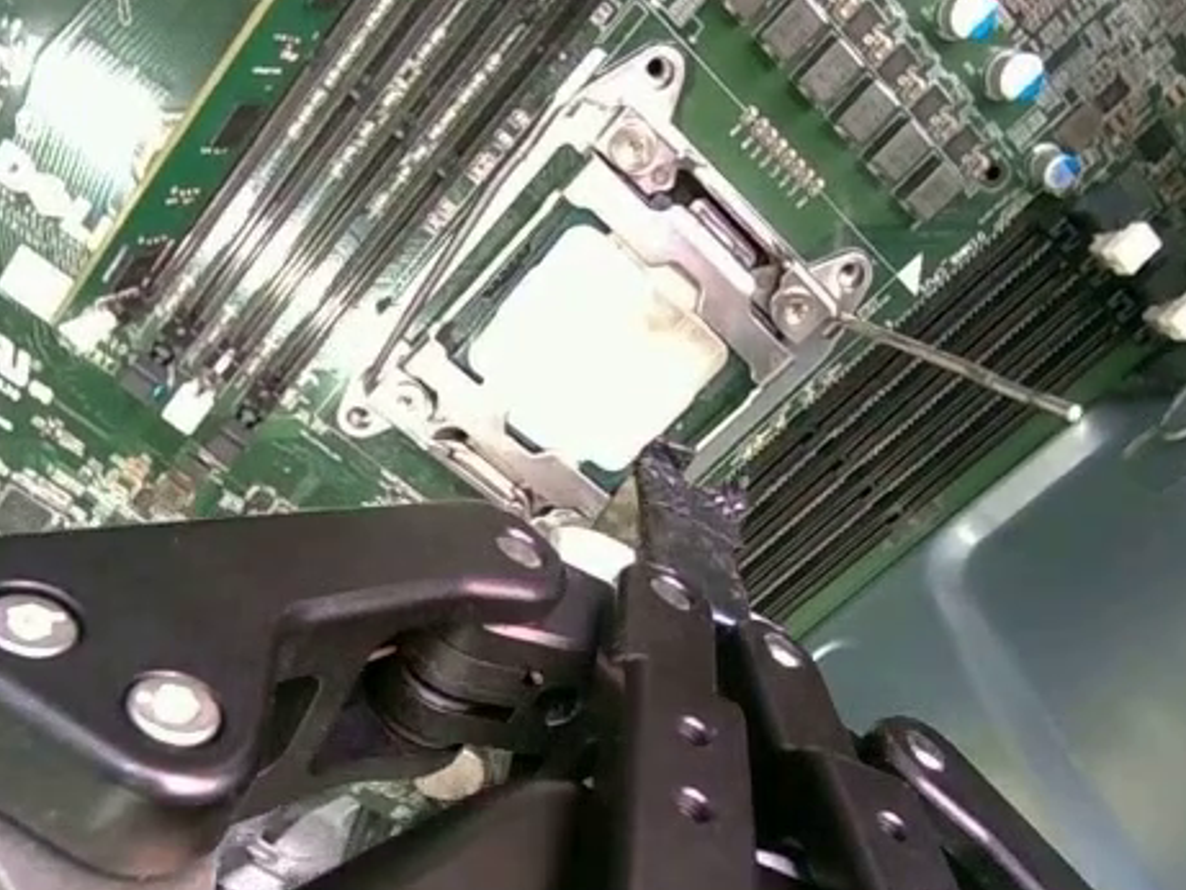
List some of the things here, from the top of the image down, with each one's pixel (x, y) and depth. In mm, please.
1. blue silver capacitor: [1012, 75]; 183 mm
2. blue silver capacitor: [1058, 171]; 192 mm
3. white connector: [1125, 250]; 190 mm
4. white connector: [88, 330]; 194 mm
5. white connector: [191, 402]; 205 mm
6. black RAM slot: [881, 451]; 231 mm

